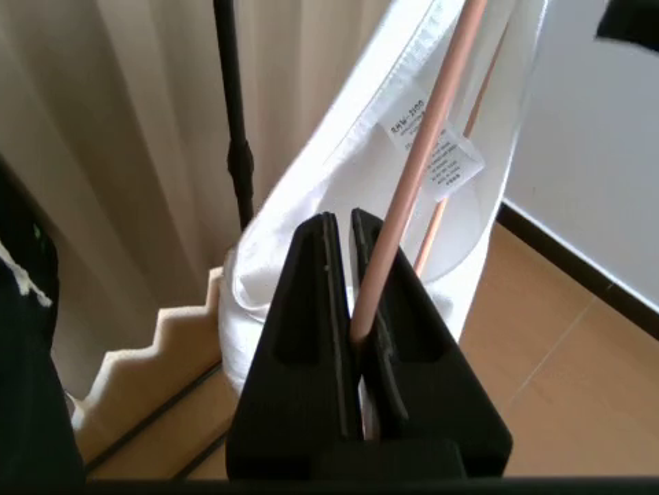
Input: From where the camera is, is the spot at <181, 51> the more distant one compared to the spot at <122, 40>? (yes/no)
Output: Yes.
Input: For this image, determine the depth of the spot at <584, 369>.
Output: 1313 millimeters.
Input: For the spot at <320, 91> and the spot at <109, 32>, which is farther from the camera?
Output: The spot at <320, 91>.
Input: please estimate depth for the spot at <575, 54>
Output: 1124 millimeters.
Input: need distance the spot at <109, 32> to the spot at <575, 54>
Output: 1065 millimeters.
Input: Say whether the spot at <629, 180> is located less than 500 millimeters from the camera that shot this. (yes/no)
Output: No.
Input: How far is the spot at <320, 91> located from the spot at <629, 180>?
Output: 832 millimeters.
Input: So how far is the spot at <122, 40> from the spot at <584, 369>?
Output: 1395 millimeters.
